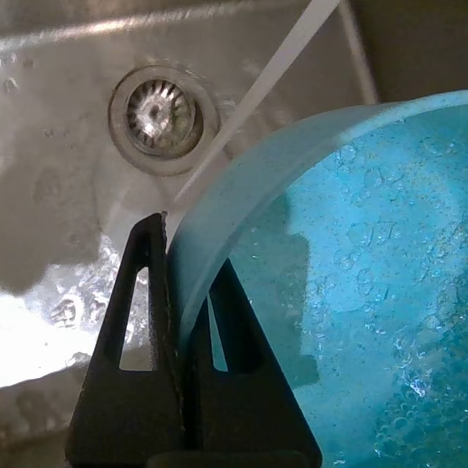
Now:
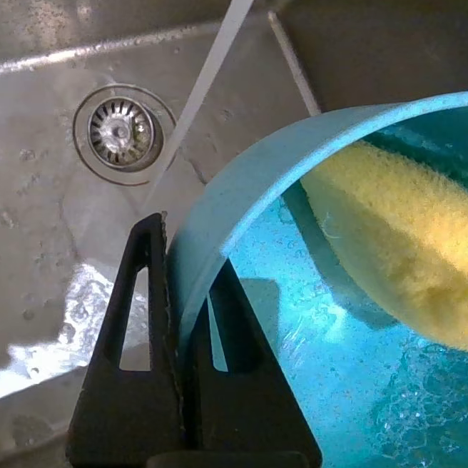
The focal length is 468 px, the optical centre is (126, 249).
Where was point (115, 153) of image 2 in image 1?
[151, 137]
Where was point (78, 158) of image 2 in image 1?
[111, 140]
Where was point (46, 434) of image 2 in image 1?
[59, 422]
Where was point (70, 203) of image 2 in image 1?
[99, 189]
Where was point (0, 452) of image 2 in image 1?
[13, 435]
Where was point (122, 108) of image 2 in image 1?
[162, 89]
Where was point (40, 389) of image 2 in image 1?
[55, 376]
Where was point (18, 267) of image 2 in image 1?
[42, 253]
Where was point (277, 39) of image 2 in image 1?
[342, 19]
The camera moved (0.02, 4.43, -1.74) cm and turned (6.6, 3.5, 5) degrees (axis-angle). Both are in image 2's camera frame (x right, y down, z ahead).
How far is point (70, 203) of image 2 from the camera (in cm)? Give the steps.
In image 1: (99, 189)
Lens distortion: small
With the camera's turn undone = (99, 189) rotated by (-6.6, -3.5, -5) degrees = (68, 247)
Parallax in y = 247 - 203 = 44 px
Pixels from centre = 247 - 249 = -2 px
Depth = (focal length · move down - pixels from centre · move ahead) / parallax = (468 · 4.43 - (-2) · (-1.74)) / 44 = (2073.24 - 3.48) / 44 = 2069.76 / 44 = 47.0 cm
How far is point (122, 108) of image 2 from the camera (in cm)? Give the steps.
In image 1: (162, 89)
Lens distortion: small
With the camera's turn undone = (162, 89) rotated by (-6.6, -3.5, -5) degrees = (121, 146)
Parallax in y = 146 - 108 = 38 px
Pixels from centre = 146 - 249 = -103 px
Depth = (focal length · move down - pixels from centre · move ahead) / parallax = (468 · 4.43 - (-103) · (-1.74)) / 38 = (2073.24 - 179.22) / 38 = 1894.02 / 38 = 49.8 cm
